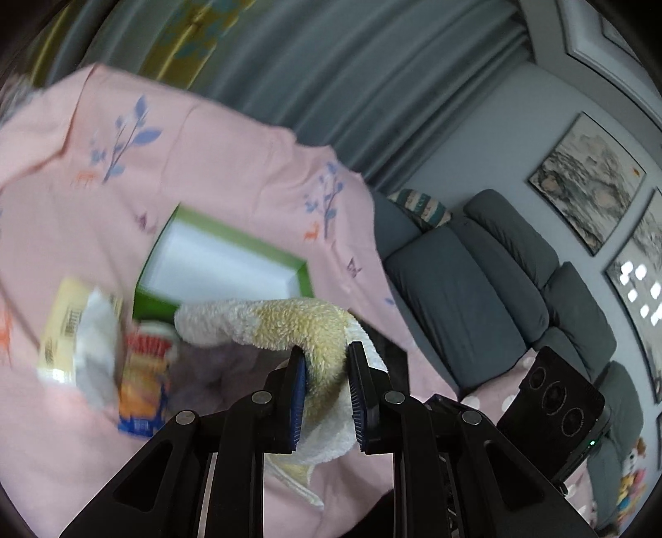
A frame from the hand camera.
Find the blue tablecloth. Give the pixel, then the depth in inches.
blue tablecloth not visible
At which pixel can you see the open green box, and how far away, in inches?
(224, 265), 17 inches
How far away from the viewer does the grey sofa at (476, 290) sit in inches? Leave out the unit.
35
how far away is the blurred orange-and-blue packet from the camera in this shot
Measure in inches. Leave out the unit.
7
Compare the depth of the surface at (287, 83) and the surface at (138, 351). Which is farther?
surface at (287, 83)
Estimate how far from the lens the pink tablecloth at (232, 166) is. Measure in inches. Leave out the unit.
20
